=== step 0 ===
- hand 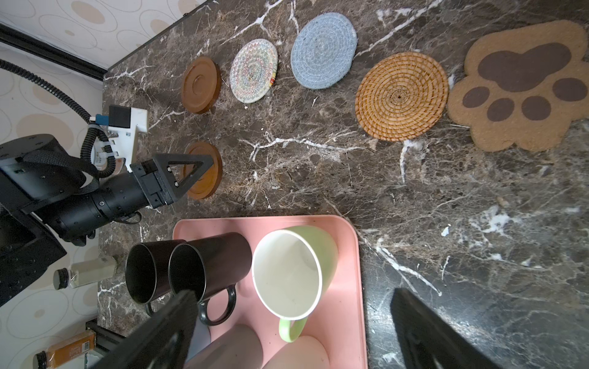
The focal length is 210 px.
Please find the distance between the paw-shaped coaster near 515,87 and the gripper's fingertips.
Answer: 0.297 m.
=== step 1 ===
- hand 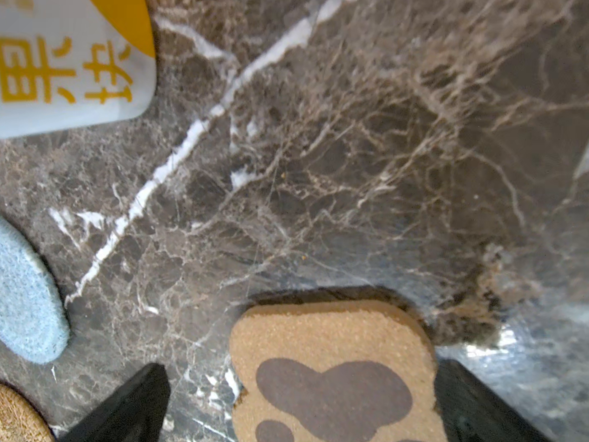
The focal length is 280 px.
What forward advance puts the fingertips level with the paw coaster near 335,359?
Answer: 0.016 m.
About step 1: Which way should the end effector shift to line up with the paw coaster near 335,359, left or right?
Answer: Right.
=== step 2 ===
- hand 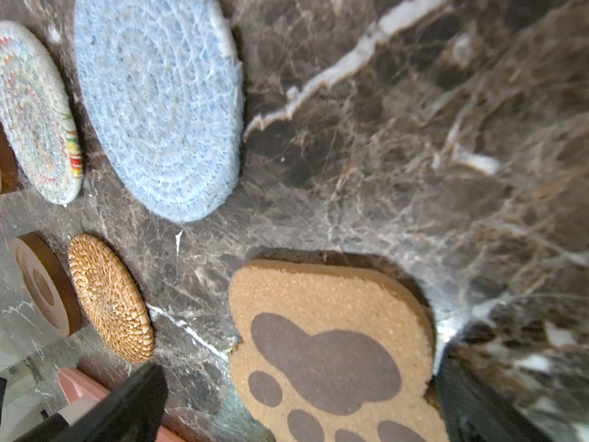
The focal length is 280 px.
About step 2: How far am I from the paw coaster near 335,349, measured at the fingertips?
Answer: 0.020 m.
